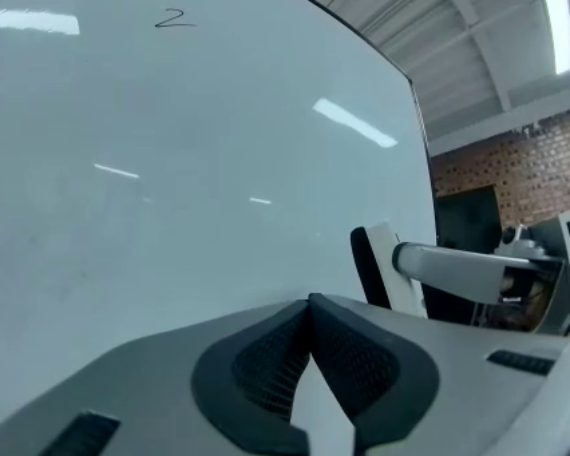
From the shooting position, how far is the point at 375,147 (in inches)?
11.68

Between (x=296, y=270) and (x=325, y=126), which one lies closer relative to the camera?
(x=296, y=270)

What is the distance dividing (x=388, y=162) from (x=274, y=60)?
0.25 metres

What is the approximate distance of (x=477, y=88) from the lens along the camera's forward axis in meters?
1.29

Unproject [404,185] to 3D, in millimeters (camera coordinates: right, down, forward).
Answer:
(222, -77, 330)

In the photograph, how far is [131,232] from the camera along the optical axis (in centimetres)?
14.0

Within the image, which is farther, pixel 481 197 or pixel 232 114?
pixel 481 197

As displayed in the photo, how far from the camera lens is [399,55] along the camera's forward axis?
1256 mm

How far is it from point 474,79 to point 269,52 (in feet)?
8.28

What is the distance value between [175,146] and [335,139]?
0.645ft

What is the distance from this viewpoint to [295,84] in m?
0.23

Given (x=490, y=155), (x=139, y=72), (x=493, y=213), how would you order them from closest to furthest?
(x=139, y=72) → (x=493, y=213) → (x=490, y=155)

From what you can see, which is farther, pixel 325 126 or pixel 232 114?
pixel 325 126

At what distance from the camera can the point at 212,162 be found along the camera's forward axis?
0.572 feet

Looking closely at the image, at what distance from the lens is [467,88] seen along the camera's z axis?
4.376 feet

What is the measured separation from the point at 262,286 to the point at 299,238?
6.1 cm

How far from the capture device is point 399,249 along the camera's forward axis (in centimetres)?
14.2

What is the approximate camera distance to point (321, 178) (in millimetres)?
233

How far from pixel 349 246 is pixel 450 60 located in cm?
230.7

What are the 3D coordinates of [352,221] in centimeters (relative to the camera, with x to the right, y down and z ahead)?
(8.7, -0.8, 25.1)

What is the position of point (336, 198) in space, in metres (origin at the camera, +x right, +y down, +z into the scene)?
(0.064, -0.036, 0.242)

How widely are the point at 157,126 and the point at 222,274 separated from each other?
0.467 feet

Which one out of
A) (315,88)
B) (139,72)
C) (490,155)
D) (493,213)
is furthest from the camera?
(490,155)
